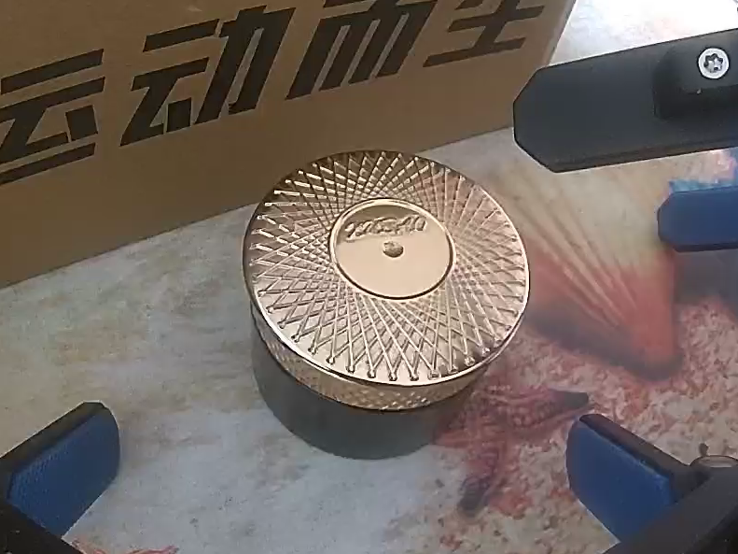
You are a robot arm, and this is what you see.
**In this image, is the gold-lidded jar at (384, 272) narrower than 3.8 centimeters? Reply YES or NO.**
NO

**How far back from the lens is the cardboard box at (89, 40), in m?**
0.124 meters from the camera.

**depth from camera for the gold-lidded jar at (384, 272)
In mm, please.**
About 130 millimeters from the camera.

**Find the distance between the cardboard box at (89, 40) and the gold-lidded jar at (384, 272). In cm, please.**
Around 7.2 centimeters, point to point.

